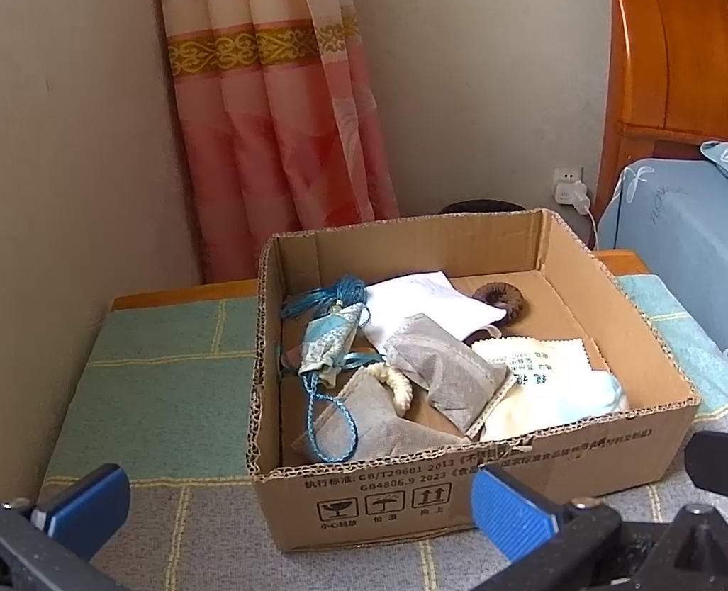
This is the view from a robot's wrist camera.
> Point to the box, then give the depth in millimetres.
(456, 493), 256 millimetres
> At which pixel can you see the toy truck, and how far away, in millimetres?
I can't find the toy truck in this picture.
